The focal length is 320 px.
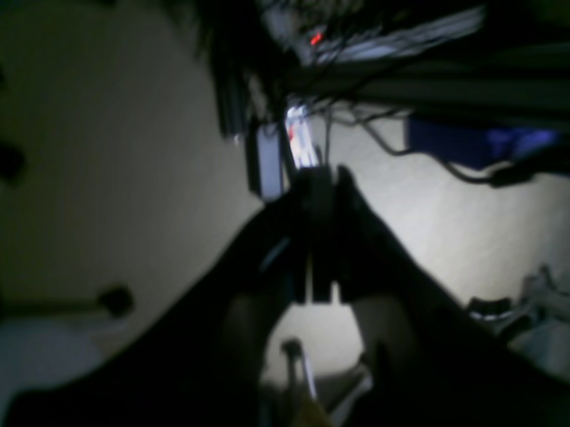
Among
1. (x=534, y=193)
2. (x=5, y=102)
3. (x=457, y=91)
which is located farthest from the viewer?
(x=534, y=193)

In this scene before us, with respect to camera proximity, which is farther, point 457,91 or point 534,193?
point 534,193

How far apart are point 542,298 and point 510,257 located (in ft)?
1.729

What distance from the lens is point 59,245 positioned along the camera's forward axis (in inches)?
30.52

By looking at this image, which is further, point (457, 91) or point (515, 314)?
point (515, 314)

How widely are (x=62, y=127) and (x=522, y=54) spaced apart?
0.792 metres

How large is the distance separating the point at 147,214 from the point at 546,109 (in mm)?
792

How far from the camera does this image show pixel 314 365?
47.05 inches

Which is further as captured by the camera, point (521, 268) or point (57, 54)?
point (521, 268)

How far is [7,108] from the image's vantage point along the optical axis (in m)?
0.671

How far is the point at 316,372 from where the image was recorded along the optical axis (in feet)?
3.965

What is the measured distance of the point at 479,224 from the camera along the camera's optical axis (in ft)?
4.233

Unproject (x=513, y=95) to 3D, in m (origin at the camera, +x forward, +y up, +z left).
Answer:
(0.254, 0.101, -0.195)

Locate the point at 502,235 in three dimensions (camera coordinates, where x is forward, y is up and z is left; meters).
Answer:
(1.368, -0.102, -0.996)

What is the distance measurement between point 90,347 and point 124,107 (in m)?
0.601

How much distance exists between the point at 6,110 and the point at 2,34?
0.436 feet

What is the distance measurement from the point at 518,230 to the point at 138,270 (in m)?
1.556

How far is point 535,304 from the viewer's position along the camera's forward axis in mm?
1662

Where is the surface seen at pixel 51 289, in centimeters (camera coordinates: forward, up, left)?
(80.3, -17.6, 53.0)

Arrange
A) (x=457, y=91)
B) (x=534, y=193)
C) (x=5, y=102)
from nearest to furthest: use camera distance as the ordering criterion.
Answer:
(x=457, y=91), (x=5, y=102), (x=534, y=193)

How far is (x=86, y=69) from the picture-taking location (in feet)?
2.262

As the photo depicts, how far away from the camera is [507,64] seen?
250 mm

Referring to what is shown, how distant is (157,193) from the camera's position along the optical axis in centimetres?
80.4
